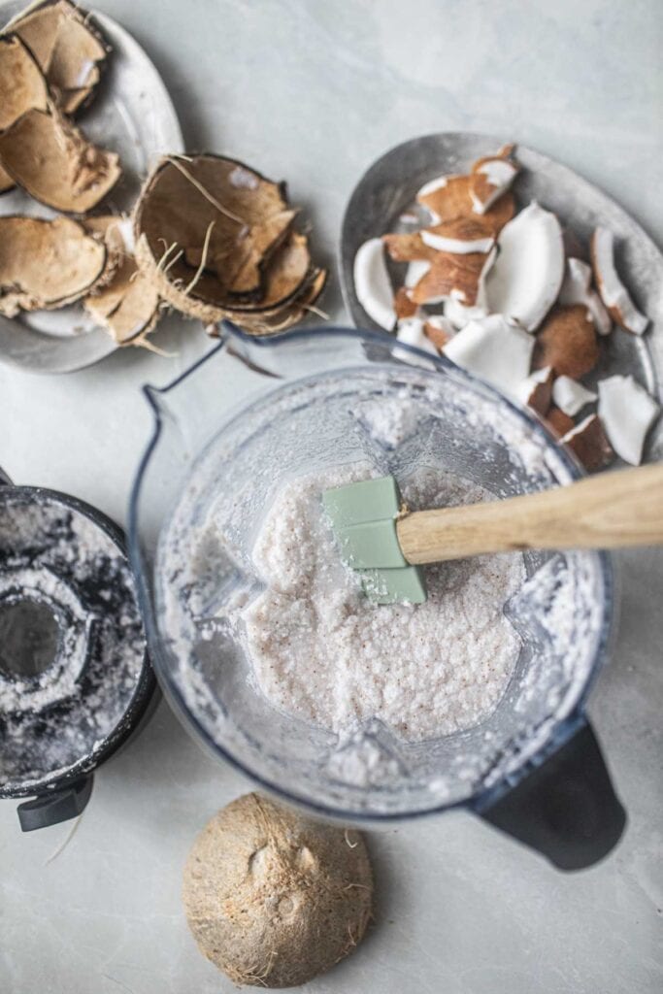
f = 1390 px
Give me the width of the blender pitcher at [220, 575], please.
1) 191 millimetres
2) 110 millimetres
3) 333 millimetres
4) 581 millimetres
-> 1) 191 millimetres
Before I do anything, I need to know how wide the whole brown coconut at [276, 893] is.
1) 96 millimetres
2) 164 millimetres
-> 1) 96 millimetres
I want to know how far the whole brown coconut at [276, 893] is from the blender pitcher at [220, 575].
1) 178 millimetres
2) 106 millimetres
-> 1) 178 millimetres
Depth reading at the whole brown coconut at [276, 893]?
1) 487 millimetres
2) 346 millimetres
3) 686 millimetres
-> 3) 686 millimetres
